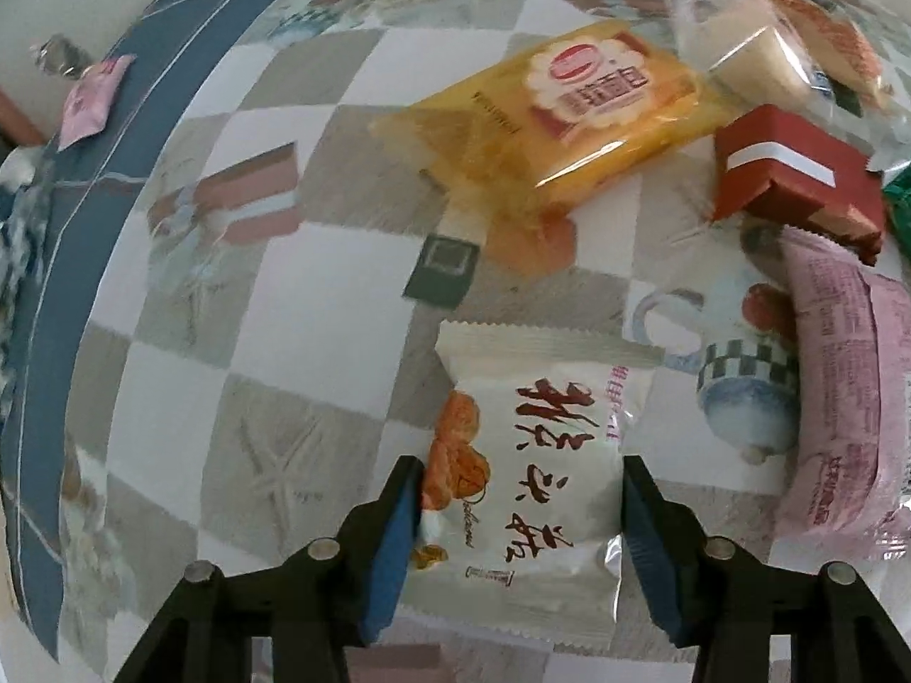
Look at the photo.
Prompt: Claim one: the white snack packet @ (519, 525) sits left of the pink sachet @ (858, 480). Claim two: the white snack packet @ (519, 525) sits right of the pink sachet @ (858, 480). Which claim is false, the first claim or the second claim?
a) the second claim
b) the first claim
Response: a

Prompt: If I tell a helper to swap the pink sachet @ (858, 480) with the white snack packet @ (519, 525), in which direction would they carry the pink sachet @ (858, 480) across the image, left or right?
a) left
b) right
Response: a

